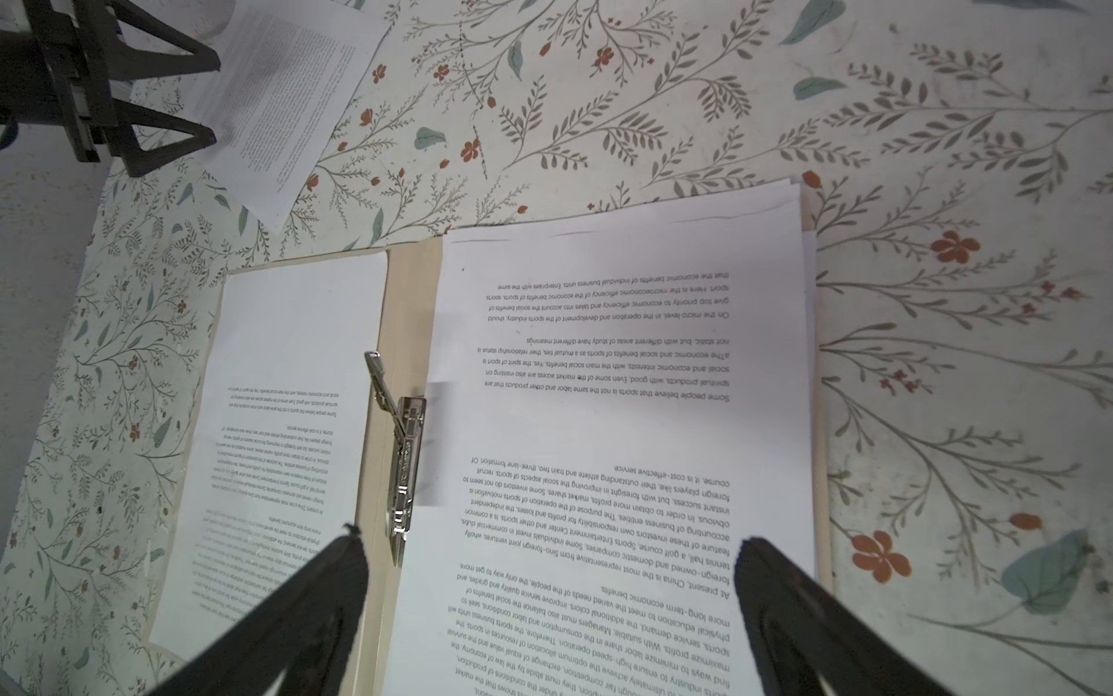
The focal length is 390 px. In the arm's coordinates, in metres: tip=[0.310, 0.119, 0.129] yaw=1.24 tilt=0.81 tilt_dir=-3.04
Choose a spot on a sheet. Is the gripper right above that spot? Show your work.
Sheet: at (276, 445)
Where the gripper would land: (640, 499)
Gap right in the picture ≈ -0.288 m
Gap up in the picture ≈ 0.026 m
Picture right, in the arm's axes = (cos(yaw), sin(yaw)) = (cos(1.24), sin(1.24)) = (0.325, 0.946)
Picture up, in the arm's axes = (-sin(yaw), cos(yaw)) = (-0.946, 0.325)
Move = gap right · picture right + gap up · picture up = -0.288 · (0.325, 0.946) + 0.026 · (-0.946, 0.325) = (-0.118, -0.264) m
Goal = tip + move = (0.310, 0.119) + (-0.118, -0.264) = (0.192, -0.145) m
Distance to move = √((-0.118)² + (-0.264)²) = 0.289 m
Lined up (within 0.02 m)? 0.289 ≥ 0.02, so no
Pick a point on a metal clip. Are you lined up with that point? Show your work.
Metal clip: at (407, 412)
Where the gripper would land: (640, 499)
Gap right in the picture ≈ -0.141 m
Gap up in the picture ≈ 0.045 m
Picture right, in the arm's axes = (cos(yaw), sin(yaw)) = (cos(1.24), sin(1.24)) = (0.325, 0.946)
Picture up, in the arm's axes = (-sin(yaw), cos(yaw)) = (-0.946, 0.325)
Move = gap right · picture right + gap up · picture up = -0.141 · (0.325, 0.946) + 0.045 · (-0.946, 0.325) = (-0.088, -0.119) m
Goal = tip + move = (0.310, 0.119) + (-0.088, -0.119) = (0.222, 0.000) m
Distance to move = √((-0.088)² + (-0.119)²) = 0.148 m
Lined up (within 0.02 m)? 0.148 ≥ 0.02, so no
